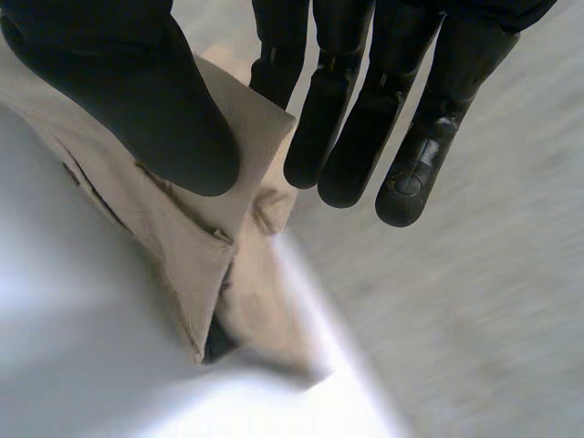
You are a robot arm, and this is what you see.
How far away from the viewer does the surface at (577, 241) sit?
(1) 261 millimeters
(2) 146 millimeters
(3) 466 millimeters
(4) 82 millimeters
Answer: 3
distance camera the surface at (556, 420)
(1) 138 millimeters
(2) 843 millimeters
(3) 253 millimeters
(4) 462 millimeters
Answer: 4
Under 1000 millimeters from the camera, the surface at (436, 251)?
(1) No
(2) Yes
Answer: 2
